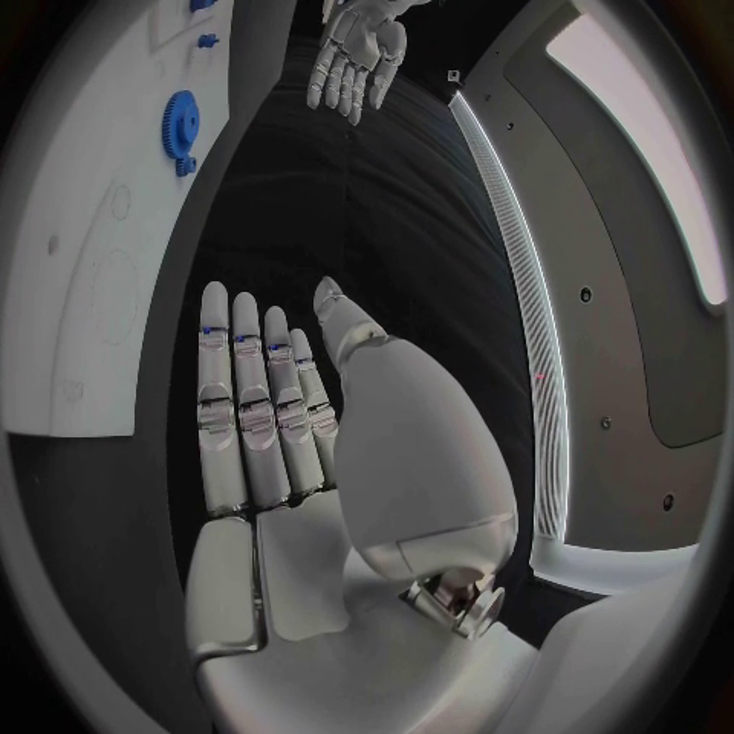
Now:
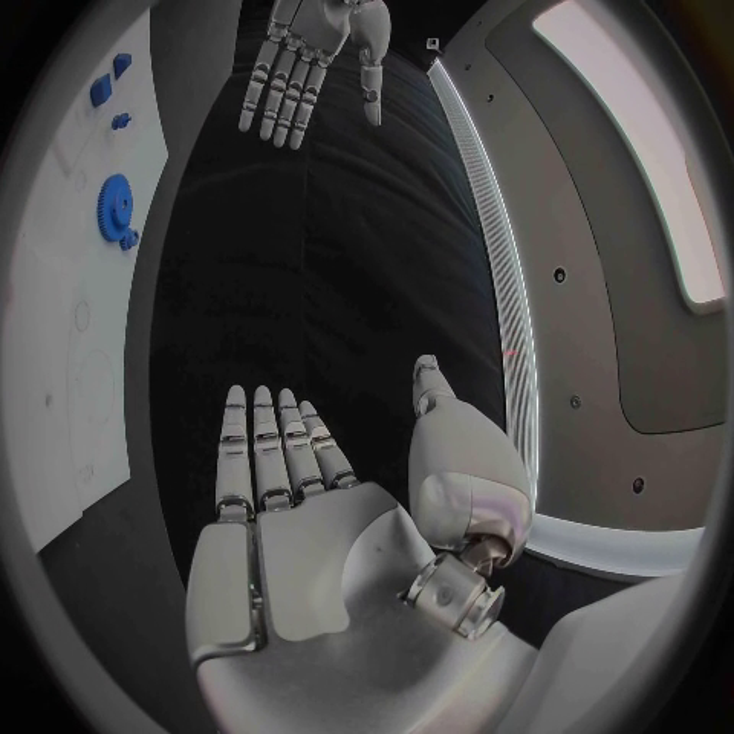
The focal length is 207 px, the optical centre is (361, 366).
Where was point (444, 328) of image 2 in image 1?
[475, 345]
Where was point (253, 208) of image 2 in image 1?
[292, 209]
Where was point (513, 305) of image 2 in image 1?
[540, 327]
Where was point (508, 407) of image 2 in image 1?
[537, 432]
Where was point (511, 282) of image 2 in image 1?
[537, 304]
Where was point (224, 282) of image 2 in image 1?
[260, 273]
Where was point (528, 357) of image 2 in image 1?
[556, 379]
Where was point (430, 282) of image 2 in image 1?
[461, 299]
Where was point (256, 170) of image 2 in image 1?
[295, 176]
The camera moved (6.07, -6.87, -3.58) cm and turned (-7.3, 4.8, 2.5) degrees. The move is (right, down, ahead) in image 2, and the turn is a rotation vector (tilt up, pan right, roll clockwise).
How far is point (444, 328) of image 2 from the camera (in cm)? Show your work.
Match in image 1: (475, 345)
Lens distortion: too large to triangulate
Depth ≈ 96.9 cm
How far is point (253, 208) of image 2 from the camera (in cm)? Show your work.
Match in image 1: (292, 209)
Lens distortion: too large to triangulate
Depth ≈ 57.4 cm
